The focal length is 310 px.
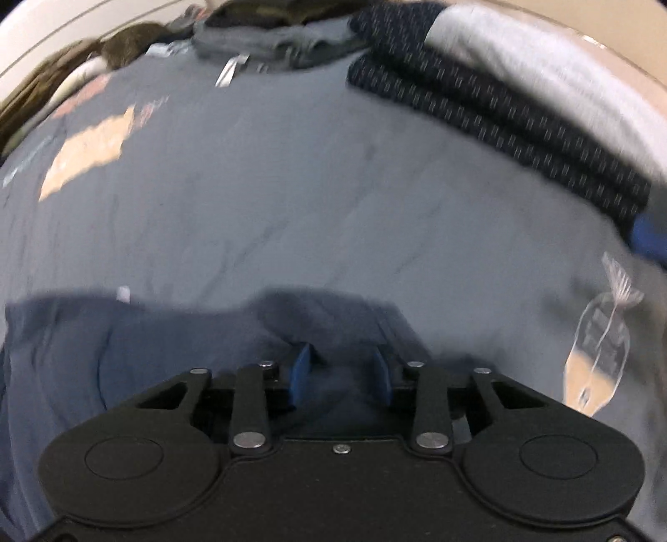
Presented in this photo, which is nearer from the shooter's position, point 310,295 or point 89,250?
point 310,295

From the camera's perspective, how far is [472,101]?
220mm

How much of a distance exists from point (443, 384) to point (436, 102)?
0.253 meters

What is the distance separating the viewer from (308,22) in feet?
1.124

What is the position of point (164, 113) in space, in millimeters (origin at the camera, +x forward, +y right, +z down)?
(331, -242, -219)

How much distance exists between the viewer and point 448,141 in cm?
23.0

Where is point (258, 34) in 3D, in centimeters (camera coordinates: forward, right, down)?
(33.6, -12.0, -34.4)

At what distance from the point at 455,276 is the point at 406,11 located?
25.1 centimetres

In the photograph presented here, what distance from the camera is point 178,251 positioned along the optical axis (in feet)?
0.637

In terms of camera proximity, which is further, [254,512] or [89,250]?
[89,250]

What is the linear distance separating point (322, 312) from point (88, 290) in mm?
190

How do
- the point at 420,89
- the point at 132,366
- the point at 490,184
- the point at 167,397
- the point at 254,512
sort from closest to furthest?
the point at 254,512
the point at 167,397
the point at 132,366
the point at 490,184
the point at 420,89

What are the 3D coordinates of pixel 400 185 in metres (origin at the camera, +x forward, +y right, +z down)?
(0.206, 0.041, -0.061)

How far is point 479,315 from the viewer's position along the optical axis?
15.3 cm

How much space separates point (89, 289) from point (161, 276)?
7.4 centimetres

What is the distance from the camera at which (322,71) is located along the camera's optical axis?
324 millimetres

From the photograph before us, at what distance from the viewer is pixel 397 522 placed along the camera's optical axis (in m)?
0.039

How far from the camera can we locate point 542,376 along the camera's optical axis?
0.427 ft

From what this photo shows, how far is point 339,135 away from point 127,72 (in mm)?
787

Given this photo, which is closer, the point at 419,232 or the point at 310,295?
the point at 310,295

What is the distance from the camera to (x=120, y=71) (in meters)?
0.593

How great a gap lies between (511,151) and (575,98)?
78mm

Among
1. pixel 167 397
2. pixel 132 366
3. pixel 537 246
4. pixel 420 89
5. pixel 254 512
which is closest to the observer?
pixel 254 512
